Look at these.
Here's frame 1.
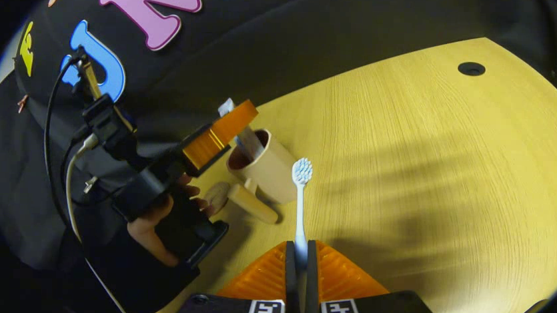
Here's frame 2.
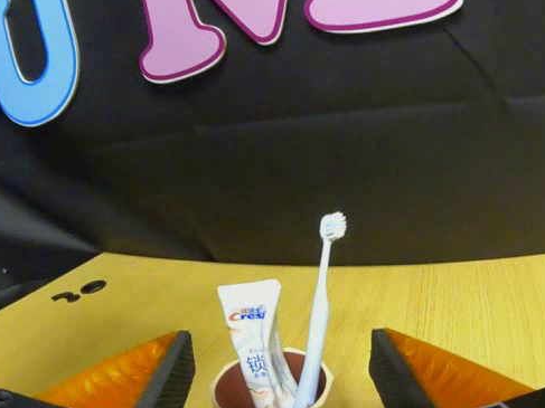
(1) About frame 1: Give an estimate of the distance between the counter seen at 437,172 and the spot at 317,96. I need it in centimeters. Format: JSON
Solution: {"value_cm": 32}
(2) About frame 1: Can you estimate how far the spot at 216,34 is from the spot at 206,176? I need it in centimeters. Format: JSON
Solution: {"value_cm": 37}
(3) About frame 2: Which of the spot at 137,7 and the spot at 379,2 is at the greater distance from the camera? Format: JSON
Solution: {"value": "spot at 137,7"}
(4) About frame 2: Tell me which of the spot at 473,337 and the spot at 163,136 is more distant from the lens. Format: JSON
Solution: {"value": "spot at 163,136"}
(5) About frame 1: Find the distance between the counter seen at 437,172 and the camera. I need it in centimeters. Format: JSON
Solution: {"value_cm": 19}
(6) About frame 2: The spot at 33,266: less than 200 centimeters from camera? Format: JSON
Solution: {"value": true}
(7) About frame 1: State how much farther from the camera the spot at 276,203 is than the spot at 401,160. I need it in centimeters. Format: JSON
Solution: {"value_cm": 8}
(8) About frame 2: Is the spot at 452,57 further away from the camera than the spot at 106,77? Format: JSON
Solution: {"value": false}
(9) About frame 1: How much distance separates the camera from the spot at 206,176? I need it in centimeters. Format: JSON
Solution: {"value_cm": 51}
